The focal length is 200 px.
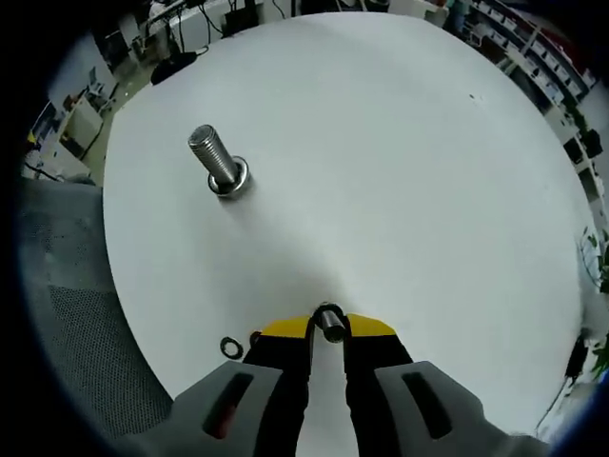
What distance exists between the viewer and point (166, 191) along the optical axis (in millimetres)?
157

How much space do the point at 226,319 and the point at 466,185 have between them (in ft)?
0.844

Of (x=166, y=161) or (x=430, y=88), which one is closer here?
(x=166, y=161)

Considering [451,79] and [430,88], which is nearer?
[430,88]

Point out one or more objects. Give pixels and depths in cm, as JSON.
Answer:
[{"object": "washer", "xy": [231, 348], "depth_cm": 12.3}, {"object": "table", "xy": [400, 171], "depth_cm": 16.9}, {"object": "threaded stud", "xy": [215, 164], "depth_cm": 11.9}]

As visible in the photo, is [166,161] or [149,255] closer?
[149,255]

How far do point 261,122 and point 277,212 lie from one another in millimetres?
104

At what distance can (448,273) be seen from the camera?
145mm

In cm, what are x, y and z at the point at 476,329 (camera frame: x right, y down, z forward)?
(14.8, 9.7, 12.9)

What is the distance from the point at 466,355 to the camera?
12.2cm

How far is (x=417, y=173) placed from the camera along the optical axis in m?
0.170

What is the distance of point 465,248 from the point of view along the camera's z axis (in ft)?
0.495

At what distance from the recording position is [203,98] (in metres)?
0.197

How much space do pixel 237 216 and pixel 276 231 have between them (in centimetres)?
3.6

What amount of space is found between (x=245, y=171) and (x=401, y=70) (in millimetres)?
288

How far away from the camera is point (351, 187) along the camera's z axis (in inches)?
6.39

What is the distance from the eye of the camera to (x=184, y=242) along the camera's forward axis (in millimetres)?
144

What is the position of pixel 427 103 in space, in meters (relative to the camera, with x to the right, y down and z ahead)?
(0.145, -0.168, 0.205)
